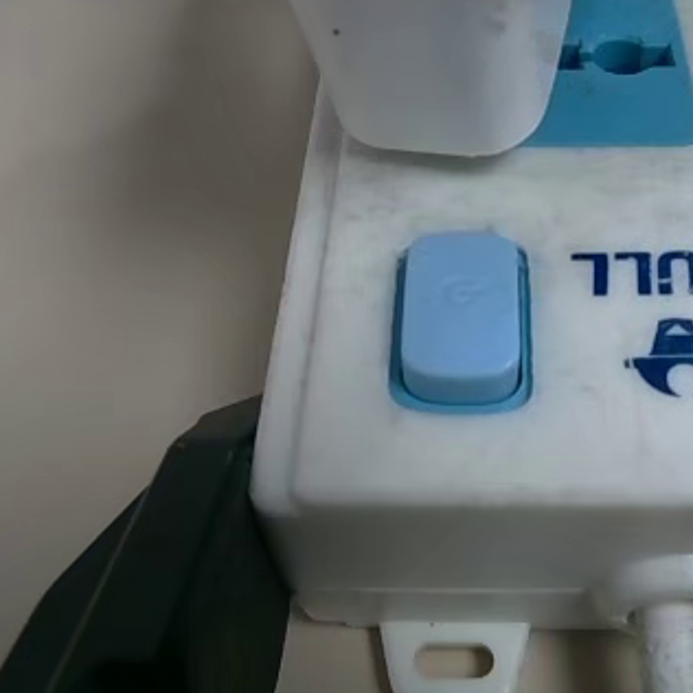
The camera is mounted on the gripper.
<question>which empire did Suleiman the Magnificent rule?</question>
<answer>the Ottoman Empire</answer>
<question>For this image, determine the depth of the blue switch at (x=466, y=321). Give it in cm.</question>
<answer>8</answer>
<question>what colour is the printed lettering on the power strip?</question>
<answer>dark blue</answer>
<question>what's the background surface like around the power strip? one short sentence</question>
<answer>It's a plain, smooth beige-grey surface.</answer>
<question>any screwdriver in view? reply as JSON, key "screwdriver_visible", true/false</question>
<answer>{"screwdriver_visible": false}</answer>
